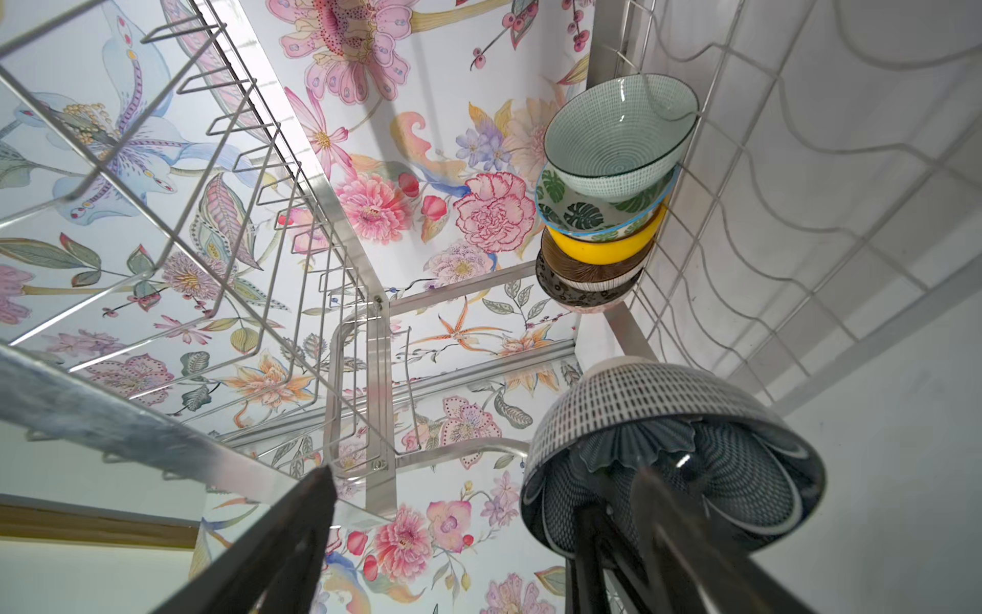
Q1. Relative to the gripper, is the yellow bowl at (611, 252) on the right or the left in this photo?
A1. right

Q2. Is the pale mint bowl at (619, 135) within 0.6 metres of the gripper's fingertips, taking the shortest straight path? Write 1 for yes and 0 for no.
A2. 1

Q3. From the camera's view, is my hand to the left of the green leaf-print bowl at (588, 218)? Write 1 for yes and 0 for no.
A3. 1

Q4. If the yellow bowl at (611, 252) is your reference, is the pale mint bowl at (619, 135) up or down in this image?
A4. up

